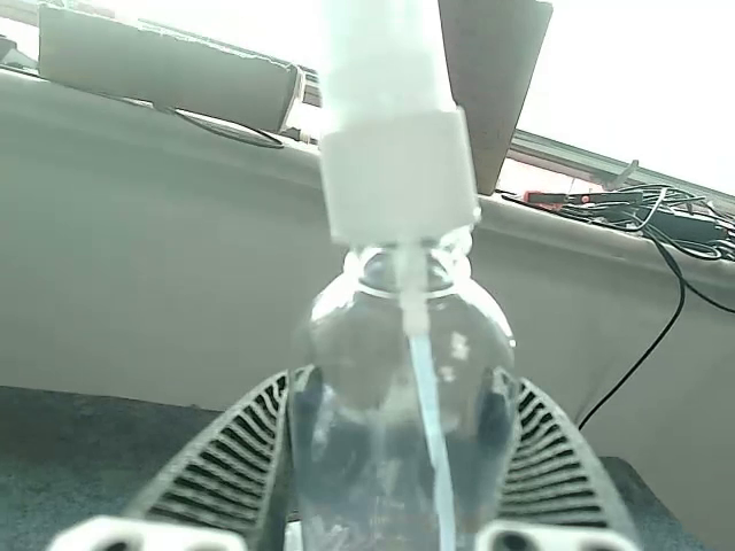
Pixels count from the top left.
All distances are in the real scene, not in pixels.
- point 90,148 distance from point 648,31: 875 millimetres.
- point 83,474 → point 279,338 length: 194 millimetres.
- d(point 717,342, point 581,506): 643 millimetres.
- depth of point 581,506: 82 millimetres.
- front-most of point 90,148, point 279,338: Point 90,148.
